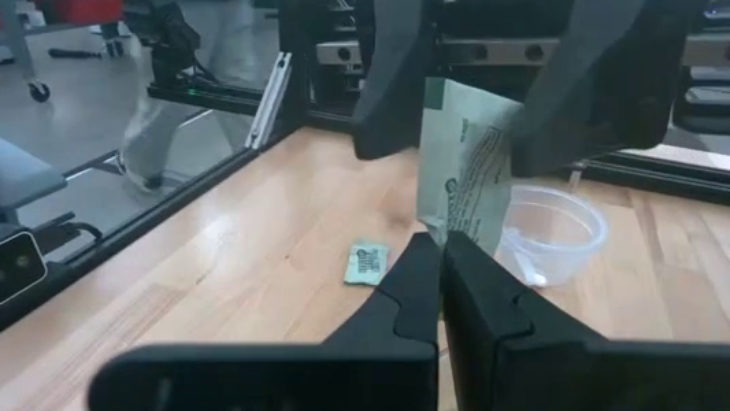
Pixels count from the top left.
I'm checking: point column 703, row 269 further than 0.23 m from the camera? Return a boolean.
true
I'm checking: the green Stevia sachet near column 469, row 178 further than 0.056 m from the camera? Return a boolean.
true
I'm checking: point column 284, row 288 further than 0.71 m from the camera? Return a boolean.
false
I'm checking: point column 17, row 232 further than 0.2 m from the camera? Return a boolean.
true
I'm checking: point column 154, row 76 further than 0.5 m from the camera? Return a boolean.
true
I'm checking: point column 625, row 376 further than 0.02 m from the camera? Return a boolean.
true
